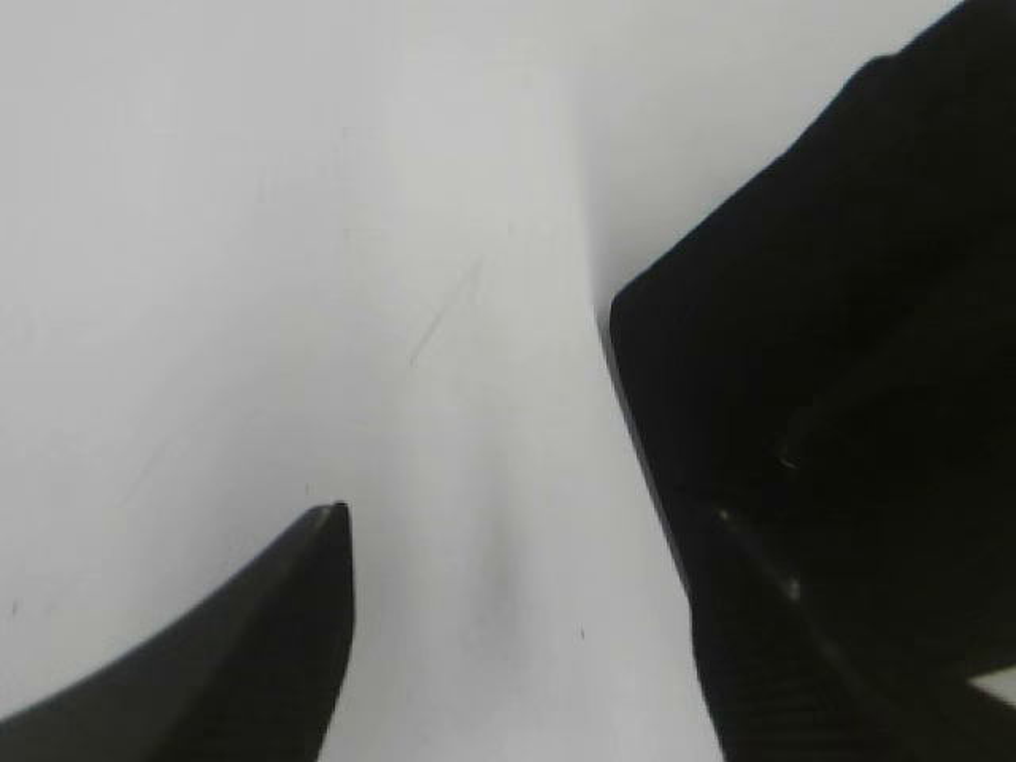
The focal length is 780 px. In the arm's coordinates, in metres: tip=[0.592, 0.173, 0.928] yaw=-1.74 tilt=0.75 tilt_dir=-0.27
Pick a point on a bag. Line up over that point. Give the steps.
Bag: pixel (826, 316)
Where the gripper would land: (472, 613)
Gap right in the picture ≈ 0.077 m
Gap up in the picture ≈ 0.064 m
Picture right, in the arm's axes = (cos(yaw), sin(yaw)) = (cos(-1.74), sin(-1.74)) = (-0.168, -0.986)
Picture up, in the arm's axes = (-sin(yaw), cos(yaw)) = (0.986, -0.168)
Move = gap right × picture right + gap up × picture up = 0.077 × (-0.168, -0.986) + 0.064 × (0.986, -0.168) = (0.050, -0.087) m
Target = tip + move = (0.592, 0.173) + (0.050, -0.087) = (0.642, 0.086) m
Distance to move = √(0.050² + (-0.087)²) = 0.100 m
Lined up already (within 0.02 m)? 0.100 ≥ 0.02, so no
